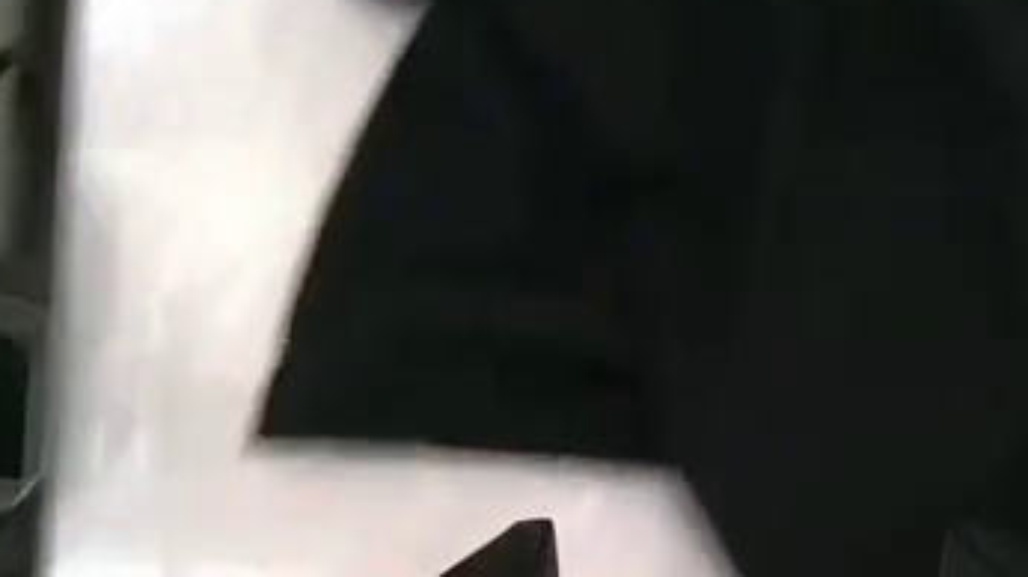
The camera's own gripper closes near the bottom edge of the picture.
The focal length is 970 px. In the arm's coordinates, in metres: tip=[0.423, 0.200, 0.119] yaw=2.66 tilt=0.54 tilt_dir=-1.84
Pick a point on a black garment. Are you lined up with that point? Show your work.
Black garment: at (874, 206)
Spot straight below the gripper: (771, 569)
Gap right in the picture ≈ 0.025 m
Gap up in the picture ≈ 0.082 m
Picture right, in the arm's axes = (cos(yaw), sin(yaw)) = (cos(2.66), sin(2.66)) = (-0.886, 0.463)
Picture up, in the arm's axes = (-sin(yaw), cos(yaw)) = (-0.463, -0.886)
Move = gap right · picture right + gap up · picture up = 0.025 · (-0.886, 0.463) + 0.082 · (-0.463, -0.886) = (-0.060, -0.061) m
Goal = tip + move = (0.423, 0.200) + (-0.060, -0.061) = (0.363, 0.139) m
Length of the move = √((-0.060)² + (-0.061)²) = 0.086 m
Lined up (within 0.02 m)? 0.086 ≥ 0.02, so no
